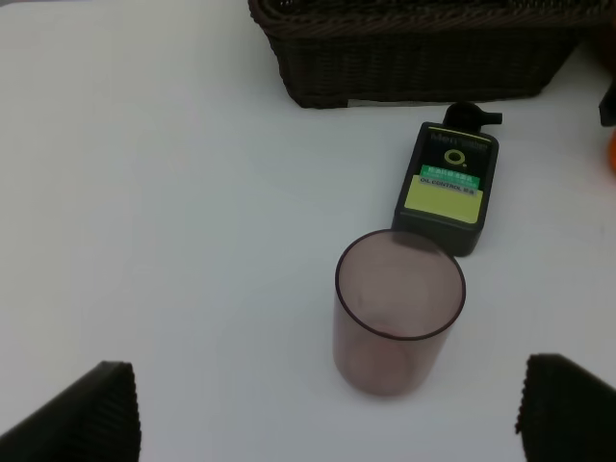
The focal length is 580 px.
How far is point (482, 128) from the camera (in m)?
0.527
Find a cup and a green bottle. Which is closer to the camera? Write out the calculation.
Cup: pixel (400, 313), depth ≈ 38.1 cm
Green bottle: pixel (448, 188), depth ≈ 43.3 cm
Depths: 38.1 < 43.3
Closer: cup
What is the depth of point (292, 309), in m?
0.414
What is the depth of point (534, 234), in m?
0.457
